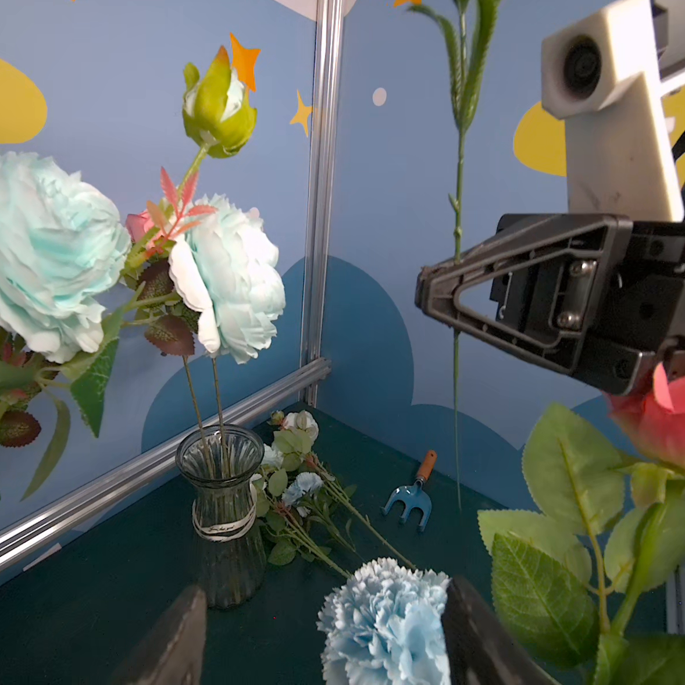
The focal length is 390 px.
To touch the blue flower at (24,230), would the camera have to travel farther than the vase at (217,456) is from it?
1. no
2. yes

1

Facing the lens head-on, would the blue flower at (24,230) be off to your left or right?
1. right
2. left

1

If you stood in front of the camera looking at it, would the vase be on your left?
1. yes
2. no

2

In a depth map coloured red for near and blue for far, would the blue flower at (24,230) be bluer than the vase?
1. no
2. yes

1

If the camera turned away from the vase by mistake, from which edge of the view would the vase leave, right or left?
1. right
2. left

2

